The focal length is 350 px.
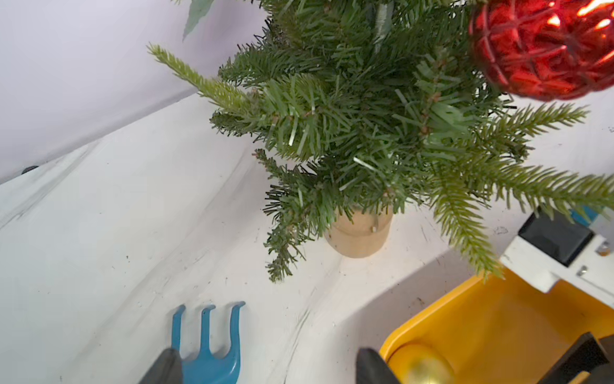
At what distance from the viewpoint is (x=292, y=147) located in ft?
0.579

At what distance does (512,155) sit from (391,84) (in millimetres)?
78

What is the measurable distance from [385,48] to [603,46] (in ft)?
0.450

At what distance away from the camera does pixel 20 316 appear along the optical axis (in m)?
0.387

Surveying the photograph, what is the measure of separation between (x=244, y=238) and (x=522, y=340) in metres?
0.295

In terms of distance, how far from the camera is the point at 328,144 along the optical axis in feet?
0.615

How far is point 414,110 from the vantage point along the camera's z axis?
0.584 ft

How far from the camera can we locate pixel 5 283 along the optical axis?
407mm

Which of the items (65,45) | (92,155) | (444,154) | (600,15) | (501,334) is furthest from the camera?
(92,155)

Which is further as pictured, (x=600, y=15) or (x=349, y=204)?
(x=349, y=204)

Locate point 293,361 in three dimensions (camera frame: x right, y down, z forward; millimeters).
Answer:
(-15, 154, 357)

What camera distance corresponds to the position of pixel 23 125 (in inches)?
19.13

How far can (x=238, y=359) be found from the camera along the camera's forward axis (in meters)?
0.341

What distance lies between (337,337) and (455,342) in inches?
4.38

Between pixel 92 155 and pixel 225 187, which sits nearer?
pixel 225 187

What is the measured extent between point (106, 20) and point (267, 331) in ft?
1.439

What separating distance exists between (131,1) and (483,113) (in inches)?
18.92

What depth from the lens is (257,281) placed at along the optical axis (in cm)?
40.0

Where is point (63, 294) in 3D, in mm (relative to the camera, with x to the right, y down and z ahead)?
(-286, 112, 399)

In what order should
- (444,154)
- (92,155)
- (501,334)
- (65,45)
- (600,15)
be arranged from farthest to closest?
(92,155) → (65,45) → (501,334) → (444,154) → (600,15)

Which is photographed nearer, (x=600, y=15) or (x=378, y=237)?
(x=600, y=15)

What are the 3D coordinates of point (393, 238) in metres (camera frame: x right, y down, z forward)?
(0.096, 0.049, 0.420)

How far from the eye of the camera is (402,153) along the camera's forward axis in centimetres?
18.7
